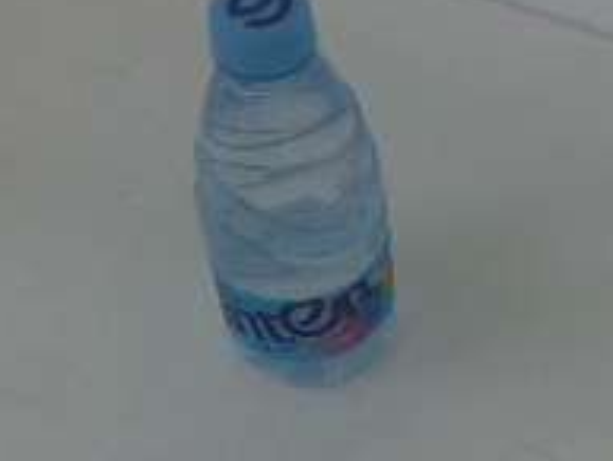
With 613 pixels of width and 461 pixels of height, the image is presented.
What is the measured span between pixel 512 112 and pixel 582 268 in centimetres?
9.2

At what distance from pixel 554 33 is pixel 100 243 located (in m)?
0.231

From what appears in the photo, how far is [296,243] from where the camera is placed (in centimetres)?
48.0

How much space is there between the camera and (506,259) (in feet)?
1.896

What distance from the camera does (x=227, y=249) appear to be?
0.492m

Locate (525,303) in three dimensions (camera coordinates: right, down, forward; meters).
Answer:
(0.087, 0.029, 0.562)

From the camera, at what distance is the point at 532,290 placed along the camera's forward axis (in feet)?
1.860

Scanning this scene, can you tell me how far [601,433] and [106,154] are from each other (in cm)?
25.0

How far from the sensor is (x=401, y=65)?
2.158 feet

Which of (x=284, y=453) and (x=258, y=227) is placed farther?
(x=284, y=453)

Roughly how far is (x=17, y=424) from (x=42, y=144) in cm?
14.6

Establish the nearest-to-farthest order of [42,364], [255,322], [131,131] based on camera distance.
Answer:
[255,322] < [42,364] < [131,131]

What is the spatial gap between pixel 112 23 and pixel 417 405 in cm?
26.0

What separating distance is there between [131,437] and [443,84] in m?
0.222

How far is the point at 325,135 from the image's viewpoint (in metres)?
0.460

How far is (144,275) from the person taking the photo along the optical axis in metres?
0.586

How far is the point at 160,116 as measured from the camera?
0.645 m

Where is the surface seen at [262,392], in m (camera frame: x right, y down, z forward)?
(-0.017, 0.062, 0.543)

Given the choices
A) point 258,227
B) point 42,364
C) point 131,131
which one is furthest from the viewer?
point 131,131

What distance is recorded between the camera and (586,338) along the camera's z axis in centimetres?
55.0

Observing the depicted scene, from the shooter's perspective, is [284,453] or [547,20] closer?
[284,453]

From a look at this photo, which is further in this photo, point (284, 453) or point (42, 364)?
point (42, 364)

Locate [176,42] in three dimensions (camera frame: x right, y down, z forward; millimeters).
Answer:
(-60, -87, 677)
